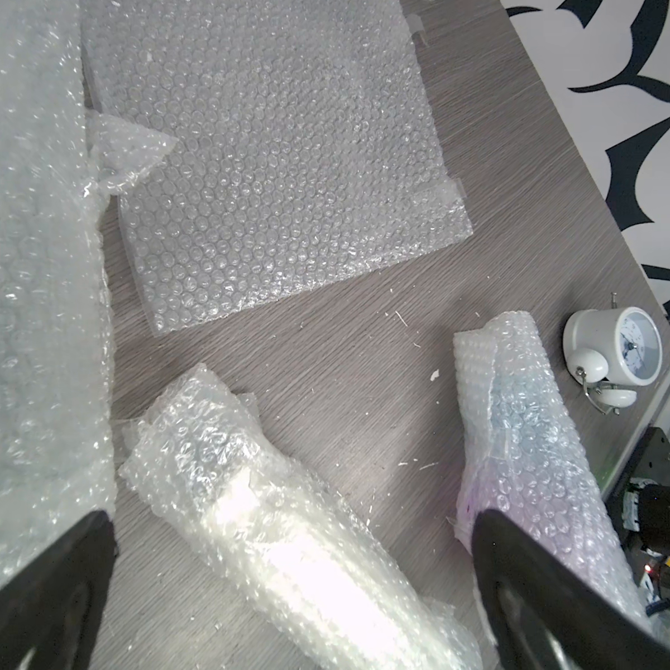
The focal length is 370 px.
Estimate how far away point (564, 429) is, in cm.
28.1
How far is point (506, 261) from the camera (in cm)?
39.6
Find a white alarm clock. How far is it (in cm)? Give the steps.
Position in the image: (613, 352)
Edge pixels: (568, 368), (661, 342)
Apparent size = √((661 − 568)² + (368 − 342)²) = 97 px
Actual size ≈ 9.8 cm
Distance = focal length × actual size / apparent size = 370 × 9.8 / 97 = 37.4 cm
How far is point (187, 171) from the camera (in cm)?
27.3
